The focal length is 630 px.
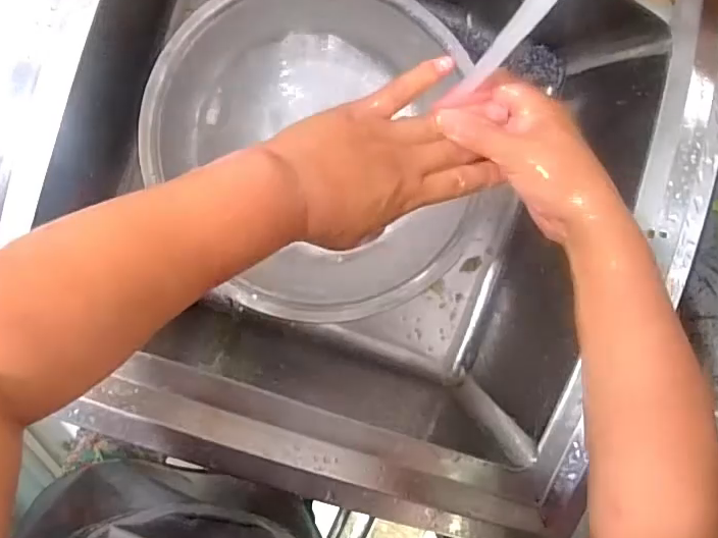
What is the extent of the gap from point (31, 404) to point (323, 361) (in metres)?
0.476

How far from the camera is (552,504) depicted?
518 mm

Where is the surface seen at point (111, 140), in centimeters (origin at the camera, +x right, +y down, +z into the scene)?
(-24.3, -13.4, 58.6)

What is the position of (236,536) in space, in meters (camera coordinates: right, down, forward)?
(-0.076, 0.176, 0.380)

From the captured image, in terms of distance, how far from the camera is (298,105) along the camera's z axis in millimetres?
666

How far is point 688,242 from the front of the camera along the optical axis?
19.64 inches

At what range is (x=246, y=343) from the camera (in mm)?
697

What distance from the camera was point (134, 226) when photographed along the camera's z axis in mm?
292

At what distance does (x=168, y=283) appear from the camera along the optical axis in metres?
0.299

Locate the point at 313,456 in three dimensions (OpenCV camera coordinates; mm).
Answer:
(-33, 147, 478)

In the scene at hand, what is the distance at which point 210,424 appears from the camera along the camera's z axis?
458 millimetres

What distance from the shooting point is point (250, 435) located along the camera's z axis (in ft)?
1.533

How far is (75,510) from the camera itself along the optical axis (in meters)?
0.596
